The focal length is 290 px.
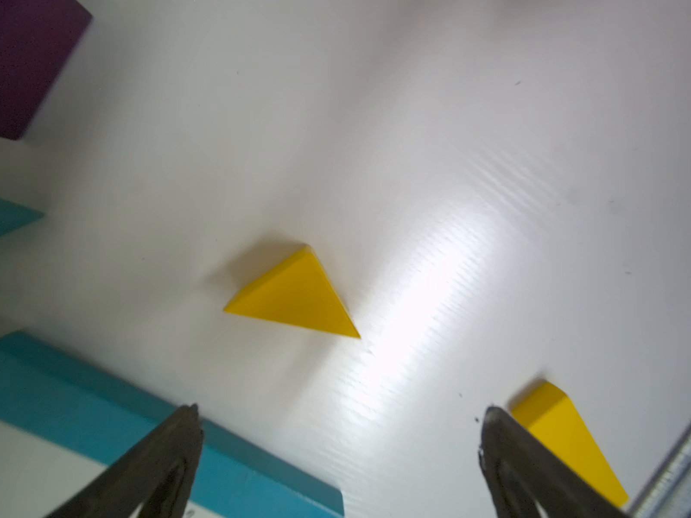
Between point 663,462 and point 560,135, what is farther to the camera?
point 663,462

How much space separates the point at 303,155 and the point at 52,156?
0.11 meters

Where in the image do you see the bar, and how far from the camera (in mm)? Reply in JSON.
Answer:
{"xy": [106, 426], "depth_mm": 130}

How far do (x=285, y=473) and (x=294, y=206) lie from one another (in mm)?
131

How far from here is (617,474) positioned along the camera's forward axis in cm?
19.8

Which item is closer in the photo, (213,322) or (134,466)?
(134,466)

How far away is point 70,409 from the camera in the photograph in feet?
0.42

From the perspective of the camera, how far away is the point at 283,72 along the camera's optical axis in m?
0.13

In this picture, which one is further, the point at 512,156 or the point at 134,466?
the point at 512,156

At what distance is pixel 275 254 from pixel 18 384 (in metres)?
0.12

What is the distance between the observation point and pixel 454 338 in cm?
16.3

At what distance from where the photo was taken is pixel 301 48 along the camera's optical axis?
129mm

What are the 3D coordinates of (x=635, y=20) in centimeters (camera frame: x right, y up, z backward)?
(14.8, 11.5, -15.0)

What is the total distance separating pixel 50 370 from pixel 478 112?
0.23 m

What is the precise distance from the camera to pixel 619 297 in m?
0.18

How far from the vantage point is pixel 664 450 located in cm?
20.1

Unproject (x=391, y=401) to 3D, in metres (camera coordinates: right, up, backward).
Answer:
(0.026, -0.075, -0.164)

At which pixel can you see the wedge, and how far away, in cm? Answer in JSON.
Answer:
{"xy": [299, 298], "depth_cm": 13.4}

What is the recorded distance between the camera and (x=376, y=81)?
13.6 centimetres
